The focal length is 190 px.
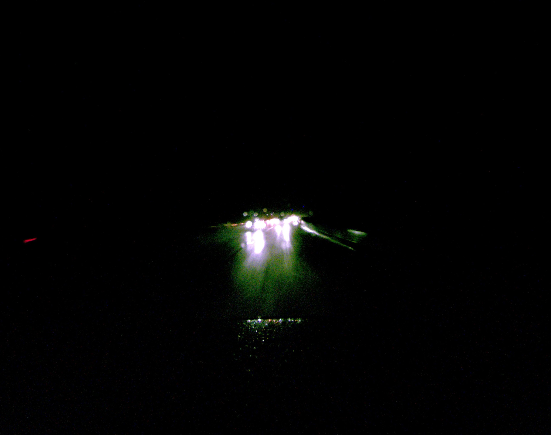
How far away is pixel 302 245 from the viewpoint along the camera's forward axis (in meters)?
11.1

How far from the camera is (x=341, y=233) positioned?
35.2 ft

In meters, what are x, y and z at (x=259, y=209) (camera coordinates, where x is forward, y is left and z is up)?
(5.54, 0.50, 0.28)

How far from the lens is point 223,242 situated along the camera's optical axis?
14.3 m

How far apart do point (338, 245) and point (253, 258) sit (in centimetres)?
505

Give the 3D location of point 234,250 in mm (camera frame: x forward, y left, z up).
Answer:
(10343, 2267, -1633)

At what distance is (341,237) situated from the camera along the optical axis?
10.6 metres

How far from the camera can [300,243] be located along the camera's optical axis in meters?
11.5

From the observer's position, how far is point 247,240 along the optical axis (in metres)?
15.4

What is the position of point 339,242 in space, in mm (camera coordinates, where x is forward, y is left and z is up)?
(10500, -3429, -1250)

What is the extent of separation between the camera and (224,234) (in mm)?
22515

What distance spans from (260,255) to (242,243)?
4.44 metres

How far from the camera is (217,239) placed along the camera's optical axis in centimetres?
1684

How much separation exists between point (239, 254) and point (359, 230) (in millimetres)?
5931

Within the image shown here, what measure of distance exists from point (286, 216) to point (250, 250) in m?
36.3

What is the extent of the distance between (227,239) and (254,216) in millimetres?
11485

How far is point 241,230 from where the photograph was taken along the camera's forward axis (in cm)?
2710
